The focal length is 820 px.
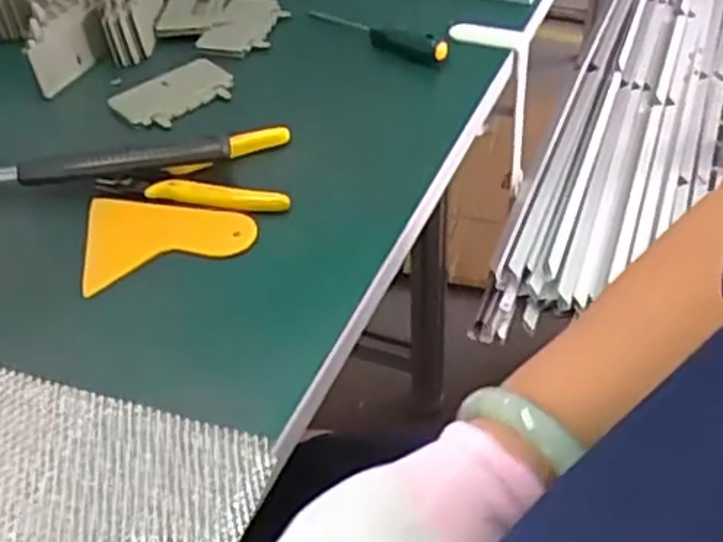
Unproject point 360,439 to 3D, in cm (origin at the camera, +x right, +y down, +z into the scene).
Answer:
(0.0, 11.5, 56.6)

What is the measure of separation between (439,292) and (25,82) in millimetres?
921

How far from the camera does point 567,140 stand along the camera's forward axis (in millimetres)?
759

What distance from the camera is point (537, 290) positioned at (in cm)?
66.5

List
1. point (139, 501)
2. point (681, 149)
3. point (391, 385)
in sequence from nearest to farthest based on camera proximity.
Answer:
point (139, 501) < point (681, 149) < point (391, 385)

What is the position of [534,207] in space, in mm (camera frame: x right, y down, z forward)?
(151, -56, 711)

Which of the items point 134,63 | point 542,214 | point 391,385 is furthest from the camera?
point 391,385

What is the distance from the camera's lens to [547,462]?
0.323m

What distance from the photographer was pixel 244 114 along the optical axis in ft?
1.952

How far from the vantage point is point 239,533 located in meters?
0.363

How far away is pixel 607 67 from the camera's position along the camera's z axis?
33.23 inches

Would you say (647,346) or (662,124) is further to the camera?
(662,124)

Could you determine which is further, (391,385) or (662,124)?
(391,385)

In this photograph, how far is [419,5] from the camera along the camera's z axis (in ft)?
2.261

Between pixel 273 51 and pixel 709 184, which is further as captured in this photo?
pixel 709 184

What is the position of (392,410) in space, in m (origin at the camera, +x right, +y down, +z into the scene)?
(0.046, 0.202, 1.201)

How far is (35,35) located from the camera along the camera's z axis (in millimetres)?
596

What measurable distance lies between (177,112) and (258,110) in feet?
0.195

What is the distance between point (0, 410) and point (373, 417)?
83.0cm

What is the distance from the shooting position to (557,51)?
178.0cm

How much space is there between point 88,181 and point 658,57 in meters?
0.631

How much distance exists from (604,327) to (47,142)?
0.402 meters
